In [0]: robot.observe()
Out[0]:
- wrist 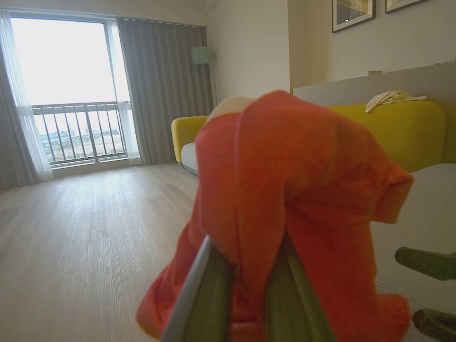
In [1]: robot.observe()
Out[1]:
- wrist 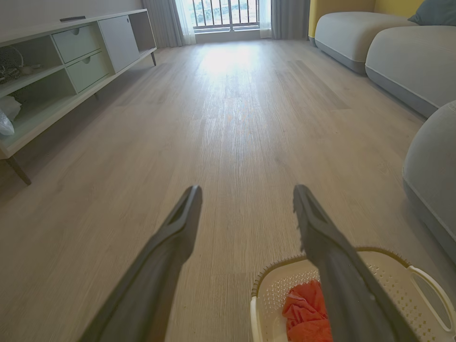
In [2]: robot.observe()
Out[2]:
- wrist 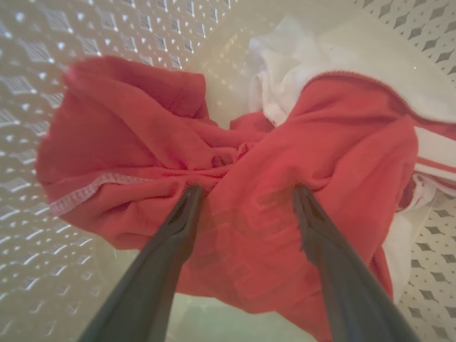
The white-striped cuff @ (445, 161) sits 0.10 meters from the camera.
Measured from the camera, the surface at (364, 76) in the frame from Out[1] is 1.60 meters away.
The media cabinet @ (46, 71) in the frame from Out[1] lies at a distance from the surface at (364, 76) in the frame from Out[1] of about 1.92 meters.
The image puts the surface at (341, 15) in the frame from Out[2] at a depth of 0.14 meters.
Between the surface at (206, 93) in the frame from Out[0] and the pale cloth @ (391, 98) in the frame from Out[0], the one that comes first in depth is the pale cloth @ (391, 98) in the frame from Out[0].
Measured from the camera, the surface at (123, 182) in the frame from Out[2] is 0.11 meters away.
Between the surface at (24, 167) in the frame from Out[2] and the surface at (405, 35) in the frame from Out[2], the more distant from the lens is the surface at (405, 35) in the frame from Out[2].
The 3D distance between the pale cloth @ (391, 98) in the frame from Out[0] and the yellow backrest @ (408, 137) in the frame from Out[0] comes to 0.30 meters.
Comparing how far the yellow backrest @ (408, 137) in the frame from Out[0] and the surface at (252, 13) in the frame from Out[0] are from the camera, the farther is the surface at (252, 13) in the frame from Out[0].
